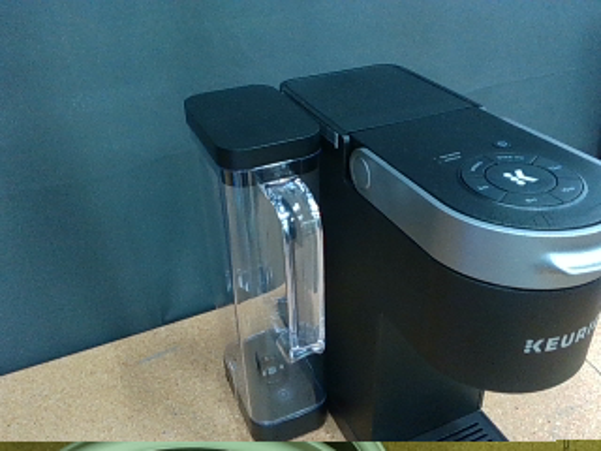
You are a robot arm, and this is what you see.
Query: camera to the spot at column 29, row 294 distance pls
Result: 24.0 in
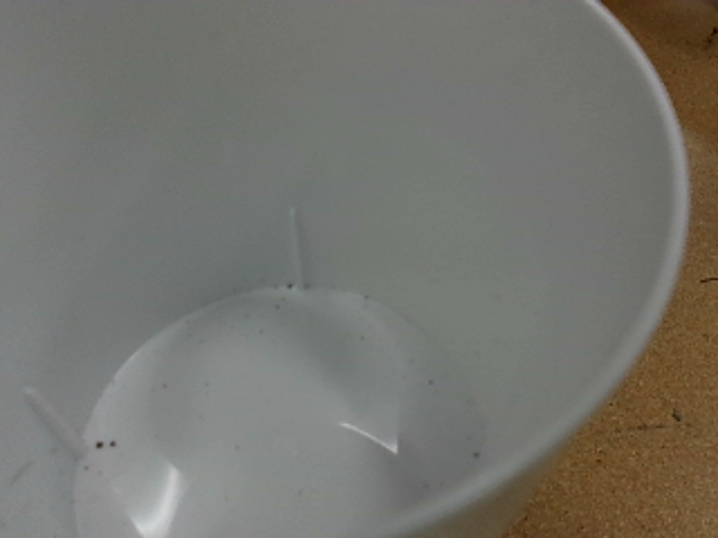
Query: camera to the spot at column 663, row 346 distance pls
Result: 16.3 in
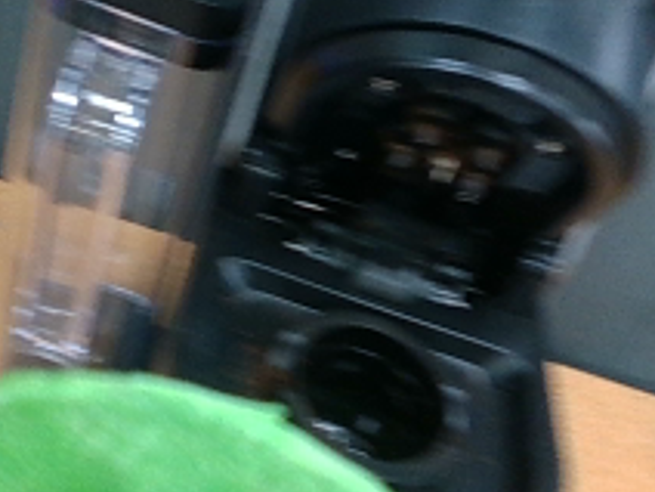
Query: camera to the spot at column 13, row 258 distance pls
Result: 16.7 in
